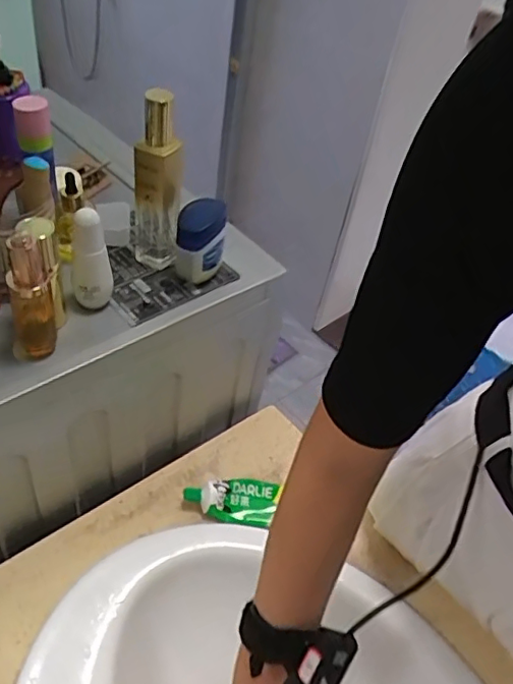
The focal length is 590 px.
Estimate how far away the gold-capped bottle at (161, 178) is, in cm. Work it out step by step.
Endpoints: (157, 87), (156, 270)
Physical size: about 19.5 cm
Size in the image = sqrt((157 - 156)^2 + (270 - 87)^2) = 183 px
Distance = focal length * physical size / size in the image = 590 * 19.5 / 183 = 62.9 cm
